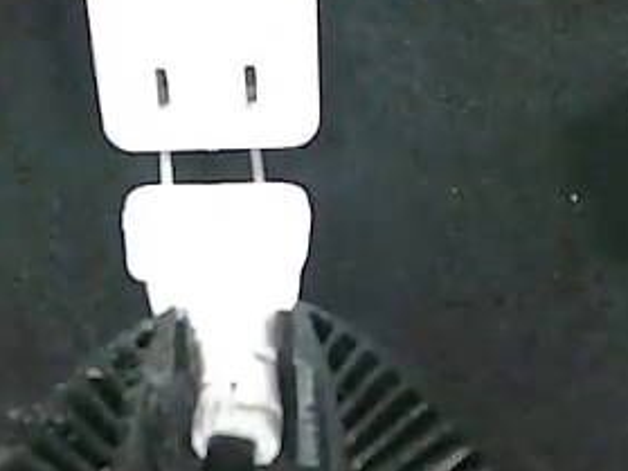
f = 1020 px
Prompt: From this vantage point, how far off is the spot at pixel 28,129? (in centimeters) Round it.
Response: Depth: 16 centimeters.

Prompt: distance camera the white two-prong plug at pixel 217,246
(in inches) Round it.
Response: The white two-prong plug at pixel 217,246 sits about 5 inches away.

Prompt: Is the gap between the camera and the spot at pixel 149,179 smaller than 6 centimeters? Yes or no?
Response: no

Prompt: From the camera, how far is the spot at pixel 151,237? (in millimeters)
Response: The camera is 140 millimeters from the spot at pixel 151,237.

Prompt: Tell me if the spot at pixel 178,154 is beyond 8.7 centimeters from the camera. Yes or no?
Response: yes

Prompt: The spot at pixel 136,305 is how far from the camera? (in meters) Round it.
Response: Roughly 0.17 meters from the viewpoint.

